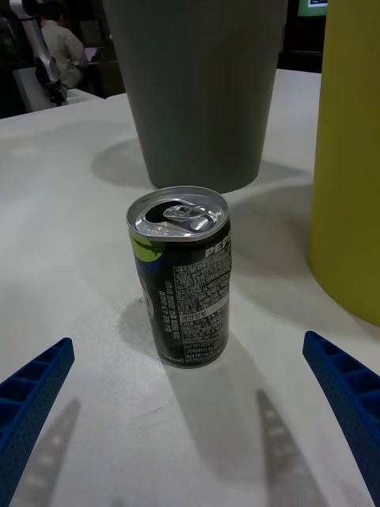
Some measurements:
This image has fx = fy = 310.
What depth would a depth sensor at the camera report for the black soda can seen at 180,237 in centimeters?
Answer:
Approx. 13.9 cm.
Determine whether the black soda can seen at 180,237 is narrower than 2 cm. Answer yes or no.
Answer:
No.
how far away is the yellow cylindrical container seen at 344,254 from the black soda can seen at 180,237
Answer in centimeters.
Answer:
Approx. 13.2 cm.
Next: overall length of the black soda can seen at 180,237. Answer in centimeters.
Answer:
Approx. 11.1 cm.
